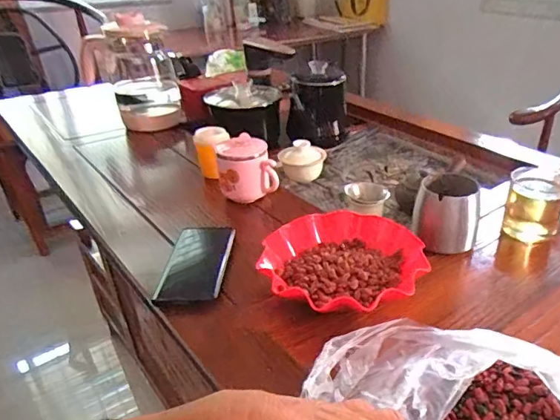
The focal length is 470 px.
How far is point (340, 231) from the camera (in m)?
0.541
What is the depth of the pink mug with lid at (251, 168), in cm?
75.4
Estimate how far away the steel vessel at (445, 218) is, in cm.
63.5
